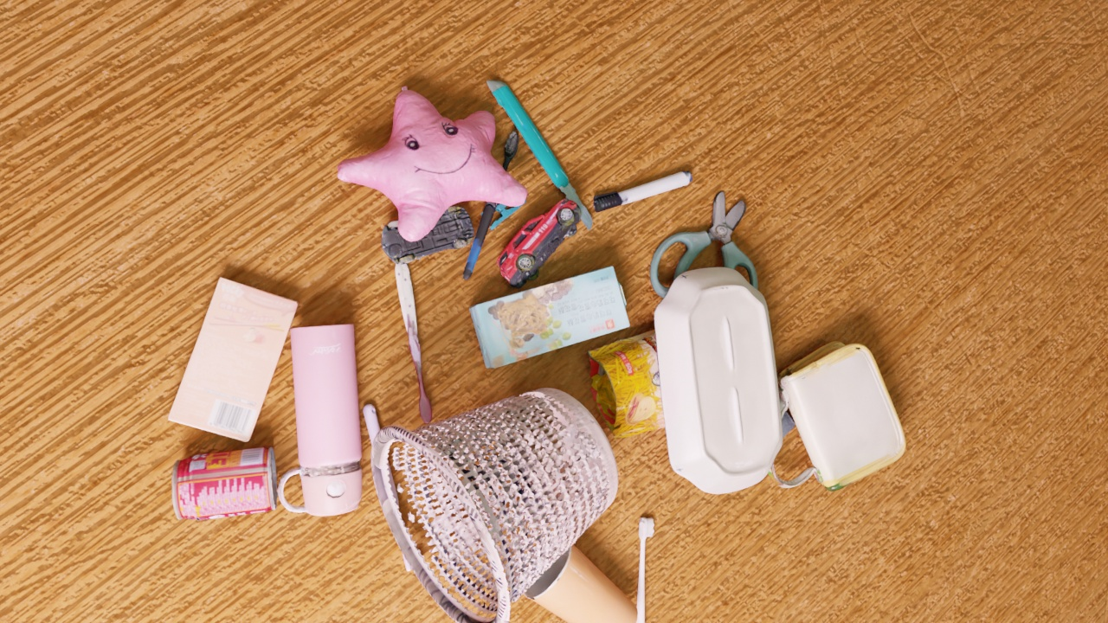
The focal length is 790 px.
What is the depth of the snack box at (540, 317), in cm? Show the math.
Edge pixels: (477, 338), (624, 294)
Actual size ≈ 17.6 cm
Size in the image = √((624 − 477)² + (338 − 294)²) = 153 px
Depth = focal length × actual size / size in the image = 790 × 17.6 / 153 = 90.9 cm
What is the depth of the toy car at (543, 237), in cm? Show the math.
Edge pixels: (573, 201), (504, 278)
Actual size ≈ 11.9 cm
Size in the image = √((573 − 504)² + (278 − 201)²) = 103 px
Depth = focal length × actual size / size in the image = 790 × 11.9 / 103 = 91.3 cm
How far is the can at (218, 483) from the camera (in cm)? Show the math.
Edge pixels: (172, 490), (276, 478)
Actual size ≈ 10.7 cm
Size in the image = √((276 − 172)² + (490 − 478)²) = 105 px
Depth = focal length × actual size / size in the image = 790 × 10.7 / 105 = 80.5 cm
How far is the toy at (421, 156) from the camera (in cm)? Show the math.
Edge pixels: (399, 91), (521, 205)
Actual size ≈ 18.2 cm
Size in the image = √((521 − 399)² + (205 − 91)²) = 167 px
Depth = focal length × actual size / size in the image = 790 × 18.2 / 167 = 86.1 cm
